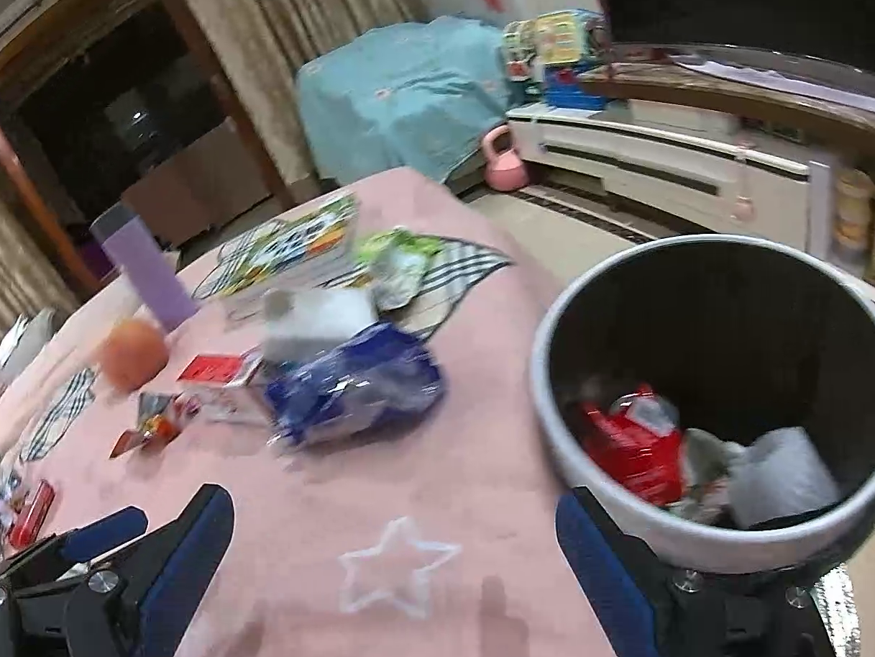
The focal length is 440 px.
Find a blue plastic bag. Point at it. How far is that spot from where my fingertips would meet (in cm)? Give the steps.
Where the fingertips would meet: pixel (395, 489), depth: about 12.9 cm
Blue plastic bag: pixel (379, 378), depth: about 23.3 cm
Ahead = object depth - fingertip depth = 23.3 - 12.9 = 10.4 cm
Right of the fingertips: about -0.7 cm
Down from the fingertips: about -3.1 cm
Distance = sqrt(ahead^2 + right^2 + down^2) = sqrt(10.4^2 + (-0.7)^2 + (-3.1)^2) = 10.9 cm
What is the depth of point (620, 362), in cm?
26.1
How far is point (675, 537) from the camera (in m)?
0.122
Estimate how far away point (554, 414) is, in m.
0.179
